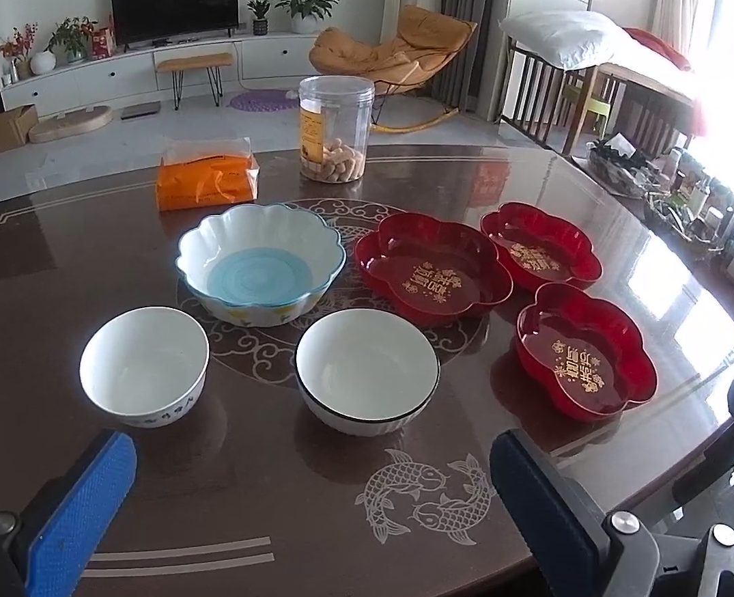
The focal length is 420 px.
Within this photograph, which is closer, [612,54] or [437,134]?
[612,54]

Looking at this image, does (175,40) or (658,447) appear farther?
(175,40)

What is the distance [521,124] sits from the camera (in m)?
2.416

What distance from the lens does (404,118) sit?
2323mm

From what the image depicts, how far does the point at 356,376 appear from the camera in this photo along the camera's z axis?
0.350 m

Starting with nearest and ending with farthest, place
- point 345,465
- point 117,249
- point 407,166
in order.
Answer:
point 345,465 < point 117,249 < point 407,166

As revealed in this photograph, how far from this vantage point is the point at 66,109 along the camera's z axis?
212.1 centimetres

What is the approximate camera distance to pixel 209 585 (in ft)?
0.749

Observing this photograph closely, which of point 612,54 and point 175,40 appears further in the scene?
point 175,40

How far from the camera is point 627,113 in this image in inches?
109.38

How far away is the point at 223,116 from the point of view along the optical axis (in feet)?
7.208

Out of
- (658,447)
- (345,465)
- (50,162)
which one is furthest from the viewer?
(50,162)

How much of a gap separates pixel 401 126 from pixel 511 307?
1.971m

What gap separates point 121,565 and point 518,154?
3.188 ft

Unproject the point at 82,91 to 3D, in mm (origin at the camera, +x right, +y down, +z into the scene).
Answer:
(-1854, -1442, 2098)

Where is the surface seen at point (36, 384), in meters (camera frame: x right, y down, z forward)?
(-0.323, 0.085, 0.313)

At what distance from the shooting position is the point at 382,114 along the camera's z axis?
2.325 m

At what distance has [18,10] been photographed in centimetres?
159.9

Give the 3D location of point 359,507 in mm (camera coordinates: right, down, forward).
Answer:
(-2, 159, 292)

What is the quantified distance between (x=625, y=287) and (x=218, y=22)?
9.511ft

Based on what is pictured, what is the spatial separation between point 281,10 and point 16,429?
3.022 meters

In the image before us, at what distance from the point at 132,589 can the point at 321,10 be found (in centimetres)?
311.2

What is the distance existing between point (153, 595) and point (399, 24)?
9.360 feet
